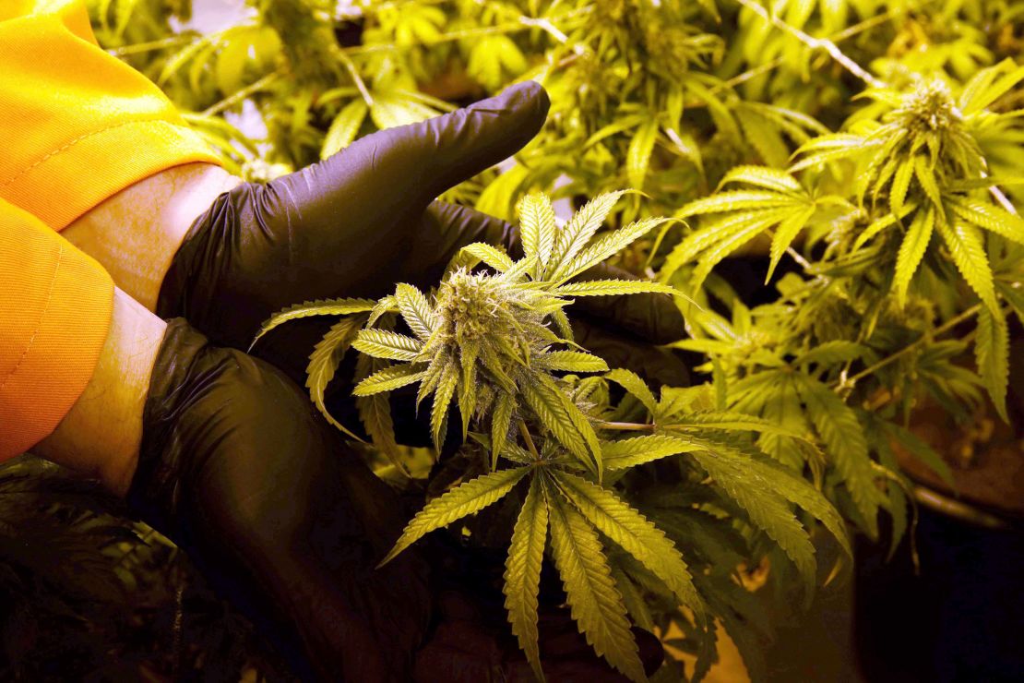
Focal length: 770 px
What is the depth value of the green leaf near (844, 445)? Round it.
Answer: Roughly 12 inches from the viewpoint.
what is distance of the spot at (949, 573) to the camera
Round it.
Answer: About 17 inches.
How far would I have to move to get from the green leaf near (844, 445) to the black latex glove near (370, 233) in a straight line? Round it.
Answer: roughly 8 inches
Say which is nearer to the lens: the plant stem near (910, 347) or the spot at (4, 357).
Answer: The spot at (4, 357) is closer to the camera.
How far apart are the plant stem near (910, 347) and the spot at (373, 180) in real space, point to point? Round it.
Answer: Estimated: 9 inches.
